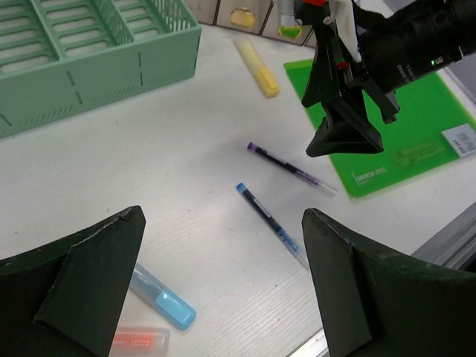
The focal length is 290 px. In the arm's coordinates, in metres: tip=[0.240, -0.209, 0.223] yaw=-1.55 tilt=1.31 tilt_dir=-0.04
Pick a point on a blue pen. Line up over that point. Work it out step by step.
Blue pen: at (271, 223)
Spot straight below the gripper: (185, 266)
Gap right in the picture ≈ 0.105 m
Gap up in the picture ≈ 0.057 m
Picture right, in the arm's axes = (cos(yaw), sin(yaw)) = (cos(-1.55), sin(-1.55)) = (0.021, -1.000)
Picture up, in the arm's axes = (-sin(yaw), cos(yaw)) = (1.000, 0.021)
Move = gap right · picture right + gap up · picture up = 0.105 · (0.021, -1.000) + 0.057 · (1.000, 0.021) = (0.059, -0.104) m
New position = tip + move = (0.240, -0.209) + (0.059, -0.104) = (0.299, -0.313) m
Distance to move = √(0.059² + (-0.104)²) = 0.120 m
Lined up before moving (within 0.02 m)? 0.120 ≥ 0.02, so no
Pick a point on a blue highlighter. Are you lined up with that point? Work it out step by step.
Blue highlighter: at (160, 297)
Spot straight below the gripper: (185, 266)
Gap right in the picture ≈ -0.025 m
Gap up in the picture ≈ -0.034 m
Picture right, in the arm's axes = (cos(yaw), sin(yaw)) = (cos(-1.55), sin(-1.55)) = (0.021, -1.000)
Picture up, in the arm's axes = (-sin(yaw), cos(yaw)) = (1.000, 0.021)
Move = gap right · picture right + gap up · picture up = -0.025 · (0.021, -1.000) + (-0.034) · (1.000, 0.021) = (-0.035, 0.024) m
New position = tip + move = (0.240, -0.209) + (-0.035, 0.024) = (0.205, -0.185) m
Distance to move = √((-0.035)² + 0.024²) = 0.042 m
Lined up (within 0.02 m)? 0.042 ≥ 0.02, so no
